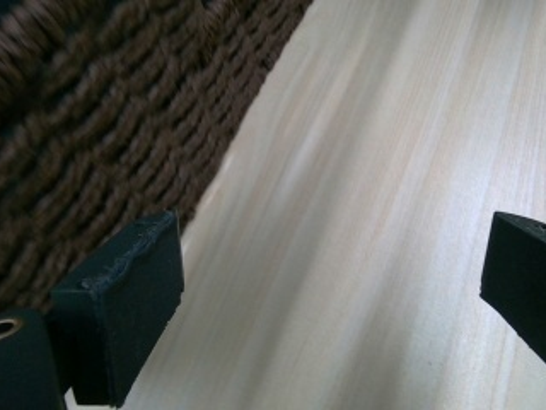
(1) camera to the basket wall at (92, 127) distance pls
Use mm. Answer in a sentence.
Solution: The estimated depth of the basket wall at (92, 127) from the camera is 119 mm.
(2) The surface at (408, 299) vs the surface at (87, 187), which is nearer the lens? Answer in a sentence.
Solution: The surface at (408, 299) and the surface at (87, 187) differ in depth, and the closer of them is the surface at (87, 187).
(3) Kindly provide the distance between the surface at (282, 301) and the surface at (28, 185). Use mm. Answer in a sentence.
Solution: The surface at (282, 301) and the surface at (28, 185) sit about 111 mm from each other.
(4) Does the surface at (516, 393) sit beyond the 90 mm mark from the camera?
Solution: Yep.
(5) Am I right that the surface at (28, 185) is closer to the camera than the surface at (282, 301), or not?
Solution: Yep.
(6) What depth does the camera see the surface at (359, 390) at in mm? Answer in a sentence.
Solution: The surface at (359, 390) lies at roughly 153 mm from the camera.
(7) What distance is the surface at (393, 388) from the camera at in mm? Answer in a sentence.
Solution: The camera sees the surface at (393, 388) at a depth of 151 mm.
